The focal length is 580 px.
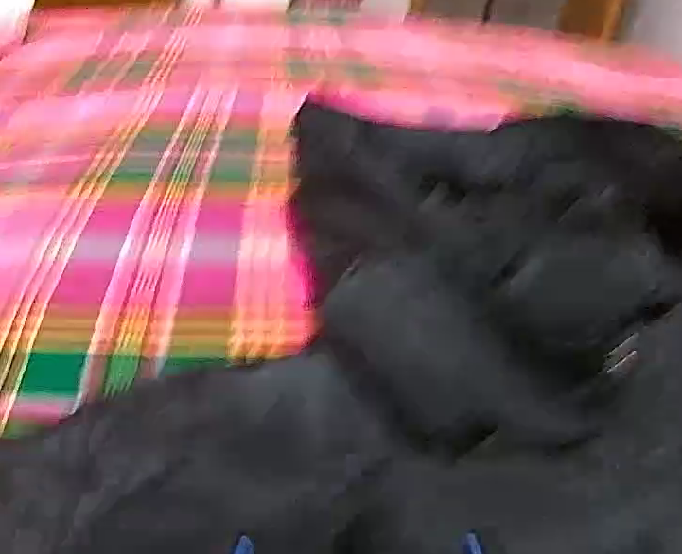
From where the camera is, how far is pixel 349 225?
297mm

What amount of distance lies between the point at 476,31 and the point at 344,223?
31.46 inches

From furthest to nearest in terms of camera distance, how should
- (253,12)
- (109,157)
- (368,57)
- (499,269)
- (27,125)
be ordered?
(253,12) > (368,57) > (27,125) > (109,157) > (499,269)

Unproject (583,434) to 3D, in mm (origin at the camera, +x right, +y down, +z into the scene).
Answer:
(97, 60, 209)

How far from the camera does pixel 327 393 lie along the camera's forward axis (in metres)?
0.214

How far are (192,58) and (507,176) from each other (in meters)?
0.484

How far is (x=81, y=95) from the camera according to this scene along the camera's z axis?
570 mm

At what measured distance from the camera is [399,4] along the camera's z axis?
2.421m

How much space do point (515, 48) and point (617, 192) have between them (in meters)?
0.627

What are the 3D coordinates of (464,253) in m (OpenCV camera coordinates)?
(0.056, -0.011, 0.260)

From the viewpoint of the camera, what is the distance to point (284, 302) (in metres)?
0.312

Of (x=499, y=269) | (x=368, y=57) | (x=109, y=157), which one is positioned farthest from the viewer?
(x=368, y=57)

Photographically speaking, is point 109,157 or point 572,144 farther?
point 109,157

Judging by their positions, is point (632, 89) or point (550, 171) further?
point (632, 89)

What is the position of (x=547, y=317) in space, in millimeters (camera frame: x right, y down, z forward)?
(89, 15, 240)

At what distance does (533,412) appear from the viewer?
0.693ft

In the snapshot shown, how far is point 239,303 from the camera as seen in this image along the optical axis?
0.307m

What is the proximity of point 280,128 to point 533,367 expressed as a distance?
0.354 metres

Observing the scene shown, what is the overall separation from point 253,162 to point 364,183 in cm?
17.2

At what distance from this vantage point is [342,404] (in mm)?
212

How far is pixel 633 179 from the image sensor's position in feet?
1.097

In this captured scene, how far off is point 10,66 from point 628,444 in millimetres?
835
